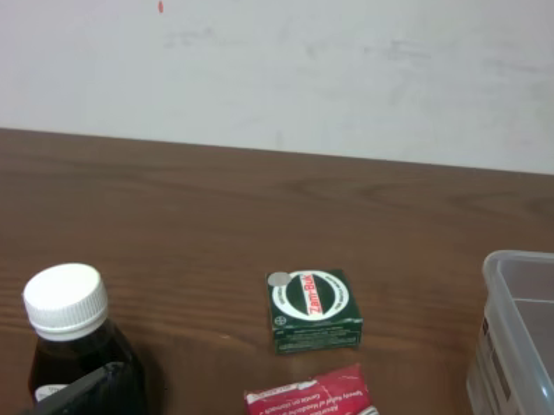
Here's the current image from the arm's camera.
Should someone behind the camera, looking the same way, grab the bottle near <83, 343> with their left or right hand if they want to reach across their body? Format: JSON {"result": "right"}
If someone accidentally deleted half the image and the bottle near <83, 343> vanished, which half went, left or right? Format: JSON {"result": "left"}
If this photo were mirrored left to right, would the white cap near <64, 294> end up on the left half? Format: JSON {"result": "no"}
